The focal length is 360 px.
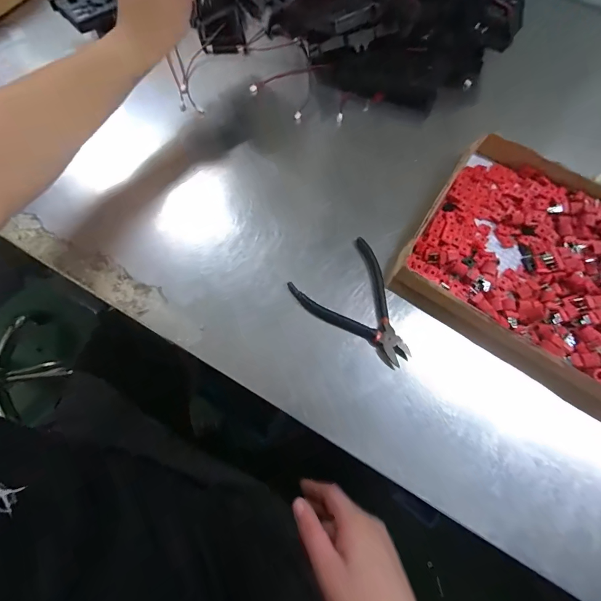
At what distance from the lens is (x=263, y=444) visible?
77.4cm

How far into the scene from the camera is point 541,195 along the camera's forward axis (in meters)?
0.443

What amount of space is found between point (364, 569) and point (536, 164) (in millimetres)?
490

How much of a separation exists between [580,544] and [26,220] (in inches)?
27.43

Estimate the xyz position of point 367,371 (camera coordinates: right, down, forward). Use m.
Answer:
(0.072, 0.077, 0.385)

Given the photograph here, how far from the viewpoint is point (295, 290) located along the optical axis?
40.5cm

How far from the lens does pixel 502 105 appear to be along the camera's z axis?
0.722 m

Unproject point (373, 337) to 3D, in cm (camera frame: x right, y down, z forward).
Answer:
(8.0, 4.1, 39.1)

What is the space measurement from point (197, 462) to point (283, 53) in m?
0.620

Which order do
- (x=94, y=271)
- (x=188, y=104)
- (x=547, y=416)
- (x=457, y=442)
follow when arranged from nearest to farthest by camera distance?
(x=457, y=442) → (x=94, y=271) → (x=188, y=104) → (x=547, y=416)

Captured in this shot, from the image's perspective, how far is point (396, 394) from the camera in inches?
14.85

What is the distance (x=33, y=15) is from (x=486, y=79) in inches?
30.99

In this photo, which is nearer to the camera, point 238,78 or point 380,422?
point 380,422

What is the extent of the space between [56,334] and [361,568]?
1.195 metres

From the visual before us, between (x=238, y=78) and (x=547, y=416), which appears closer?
(x=238, y=78)

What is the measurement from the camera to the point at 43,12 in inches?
21.49

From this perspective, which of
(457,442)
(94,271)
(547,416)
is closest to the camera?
(457,442)

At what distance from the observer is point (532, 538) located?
1.117 ft

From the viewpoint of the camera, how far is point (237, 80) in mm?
531

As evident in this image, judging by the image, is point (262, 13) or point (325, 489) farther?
point (262, 13)

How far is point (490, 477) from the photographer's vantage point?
0.354 metres

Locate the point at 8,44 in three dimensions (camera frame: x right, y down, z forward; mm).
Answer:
(-434, -380, 530)

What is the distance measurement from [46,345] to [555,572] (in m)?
1.316
